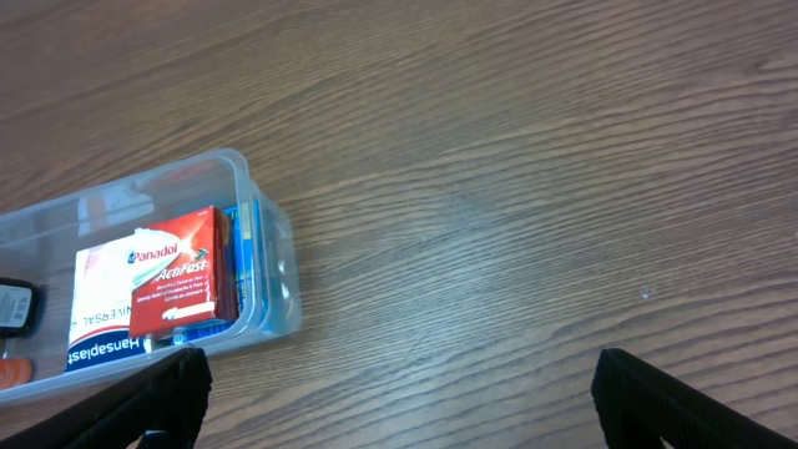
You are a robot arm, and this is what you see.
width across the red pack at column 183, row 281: 7 cm.
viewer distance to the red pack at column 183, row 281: 29 cm.
